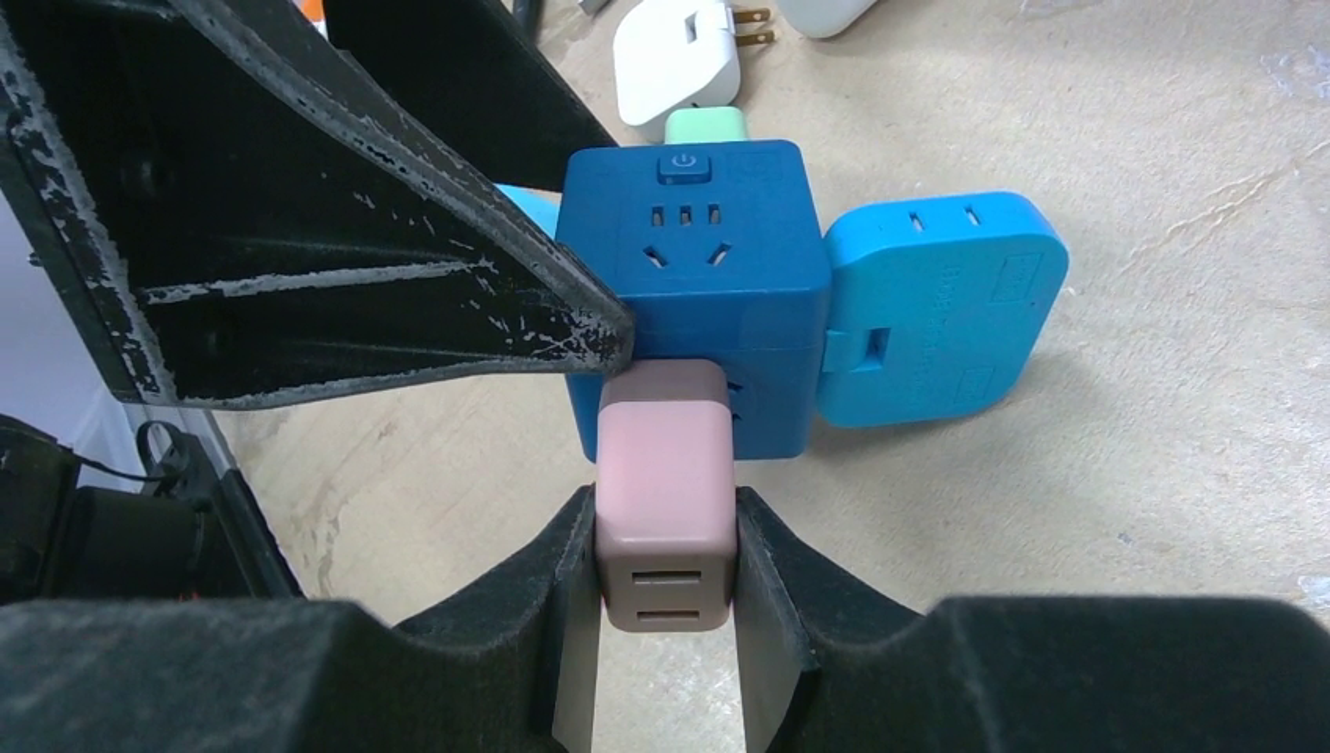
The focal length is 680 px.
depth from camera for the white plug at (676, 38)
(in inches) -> From the lens, the white plug at (676, 38) is about 11.4 in away.
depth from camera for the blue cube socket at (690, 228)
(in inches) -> From the lens, the blue cube socket at (690, 228) is about 5.8 in away.
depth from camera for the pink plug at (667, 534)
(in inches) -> From the lens, the pink plug at (667, 534) is about 4.6 in away.
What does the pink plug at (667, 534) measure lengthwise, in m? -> The estimated length of the pink plug at (667, 534) is 0.053 m.
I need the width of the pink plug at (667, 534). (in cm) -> The physical width of the pink plug at (667, 534) comes out to 2.5 cm.
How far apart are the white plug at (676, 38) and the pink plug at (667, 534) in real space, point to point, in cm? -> The segment joining the white plug at (676, 38) and the pink plug at (667, 534) has a length of 24.4 cm.
